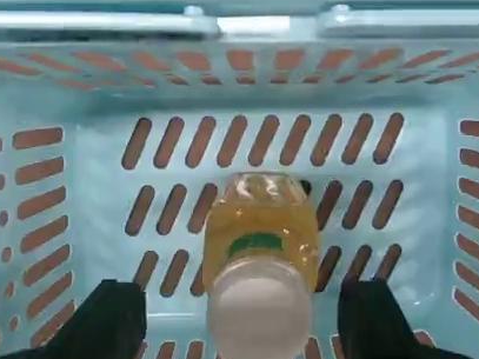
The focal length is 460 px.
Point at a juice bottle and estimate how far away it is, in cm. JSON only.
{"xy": [261, 226], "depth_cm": 21.7}
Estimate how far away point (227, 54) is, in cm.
17.4
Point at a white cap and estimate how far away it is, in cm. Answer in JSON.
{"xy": [259, 299], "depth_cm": 16.6}
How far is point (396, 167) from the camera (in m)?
0.323
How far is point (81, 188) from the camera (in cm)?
31.0
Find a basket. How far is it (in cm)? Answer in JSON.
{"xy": [457, 112], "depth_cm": 30.3}
